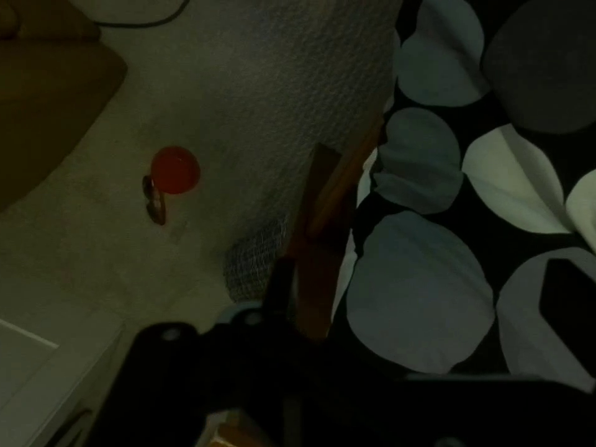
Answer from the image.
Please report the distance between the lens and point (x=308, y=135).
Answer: About 1098 mm
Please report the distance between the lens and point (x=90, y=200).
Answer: About 1252 mm
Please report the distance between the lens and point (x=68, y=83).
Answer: About 865 mm
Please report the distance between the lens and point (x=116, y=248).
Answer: About 1297 mm
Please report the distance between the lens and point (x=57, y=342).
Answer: About 1269 mm
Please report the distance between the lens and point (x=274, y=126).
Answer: About 1103 mm
